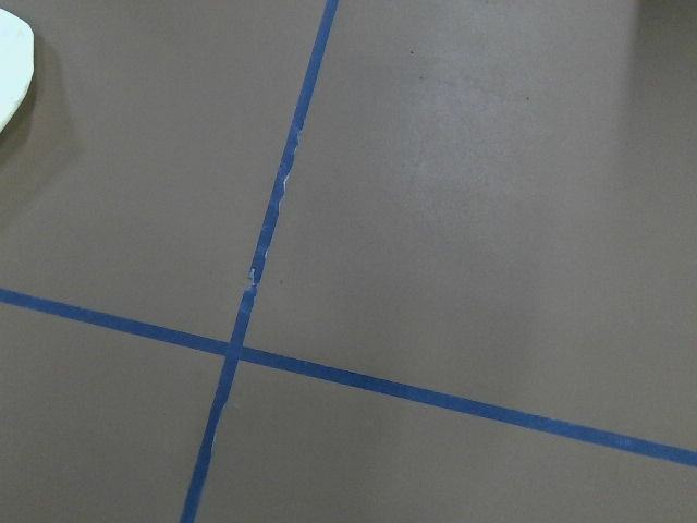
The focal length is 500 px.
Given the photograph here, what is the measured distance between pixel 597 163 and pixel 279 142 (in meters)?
0.248

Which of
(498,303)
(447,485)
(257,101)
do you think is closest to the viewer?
(447,485)

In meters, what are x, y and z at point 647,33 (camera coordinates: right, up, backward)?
(0.243, 0.185, -0.408)

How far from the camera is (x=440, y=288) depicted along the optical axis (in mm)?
373

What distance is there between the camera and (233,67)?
416 millimetres

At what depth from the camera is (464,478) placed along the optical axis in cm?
34.7

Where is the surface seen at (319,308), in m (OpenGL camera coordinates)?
(-0.022, -0.036, -0.373)

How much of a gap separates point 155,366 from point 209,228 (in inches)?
4.33

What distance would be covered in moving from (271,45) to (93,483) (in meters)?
0.361

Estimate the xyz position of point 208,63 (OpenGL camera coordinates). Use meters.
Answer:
(-0.117, 0.163, -0.418)

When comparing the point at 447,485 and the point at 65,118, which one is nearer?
the point at 447,485

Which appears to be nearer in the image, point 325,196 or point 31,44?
point 325,196

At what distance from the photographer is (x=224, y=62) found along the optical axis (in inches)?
16.43

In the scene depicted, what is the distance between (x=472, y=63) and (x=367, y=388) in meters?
0.270

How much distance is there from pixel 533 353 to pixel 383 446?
0.125 metres

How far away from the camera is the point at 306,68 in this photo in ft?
1.357

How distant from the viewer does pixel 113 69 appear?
1.378 feet

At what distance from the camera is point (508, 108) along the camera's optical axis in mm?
400

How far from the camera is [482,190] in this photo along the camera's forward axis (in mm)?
387

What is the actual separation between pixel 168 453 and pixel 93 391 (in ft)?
0.237

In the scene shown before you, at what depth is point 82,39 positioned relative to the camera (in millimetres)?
427

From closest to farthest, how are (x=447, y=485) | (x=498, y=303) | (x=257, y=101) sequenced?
(x=447, y=485) → (x=498, y=303) → (x=257, y=101)

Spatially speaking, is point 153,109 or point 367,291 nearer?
point 367,291
